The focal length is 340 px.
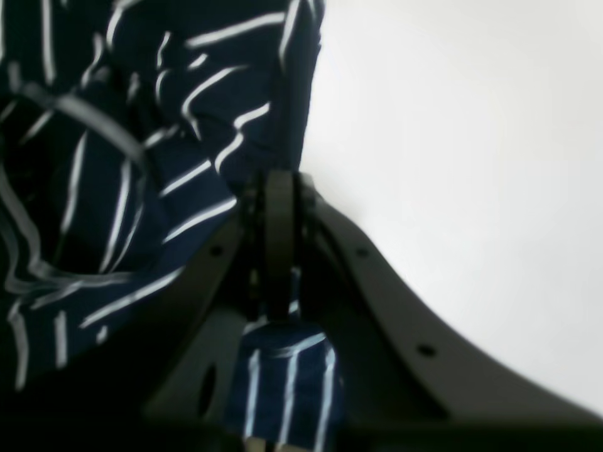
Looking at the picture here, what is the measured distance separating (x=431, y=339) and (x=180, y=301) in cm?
4.7

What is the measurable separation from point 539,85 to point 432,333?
8.14 inches

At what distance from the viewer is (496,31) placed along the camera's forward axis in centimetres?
19.5

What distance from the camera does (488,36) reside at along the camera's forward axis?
0.196 m

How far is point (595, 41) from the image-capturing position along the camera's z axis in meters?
0.197

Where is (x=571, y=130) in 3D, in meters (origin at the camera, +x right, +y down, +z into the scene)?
(0.160, -0.057, 0.211)

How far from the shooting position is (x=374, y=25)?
0.196m

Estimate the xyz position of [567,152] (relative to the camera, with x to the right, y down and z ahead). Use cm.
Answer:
(16.1, -4.5, 21.5)

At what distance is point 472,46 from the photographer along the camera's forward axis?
0.198 m

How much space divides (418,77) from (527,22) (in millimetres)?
63

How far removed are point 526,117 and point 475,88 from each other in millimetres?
36

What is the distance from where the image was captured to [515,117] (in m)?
0.208

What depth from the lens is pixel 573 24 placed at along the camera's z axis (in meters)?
0.194

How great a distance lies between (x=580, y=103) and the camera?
20.6 centimetres

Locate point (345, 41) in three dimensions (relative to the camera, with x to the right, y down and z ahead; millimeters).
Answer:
(25, -106, 198)

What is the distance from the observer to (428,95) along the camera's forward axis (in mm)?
205
